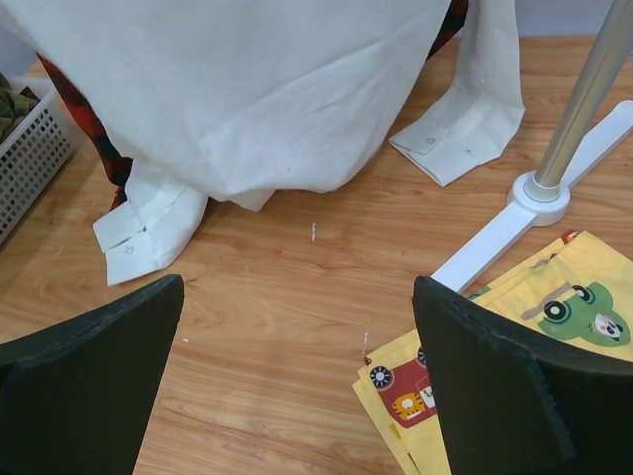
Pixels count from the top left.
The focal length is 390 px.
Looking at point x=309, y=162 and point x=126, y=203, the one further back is point x=126, y=203.
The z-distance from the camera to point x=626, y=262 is 0.37 meters.
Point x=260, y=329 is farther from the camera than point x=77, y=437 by 0.32 meters.
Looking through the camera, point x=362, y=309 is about 0.40 meters away.
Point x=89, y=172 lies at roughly 0.60 meters from the camera.
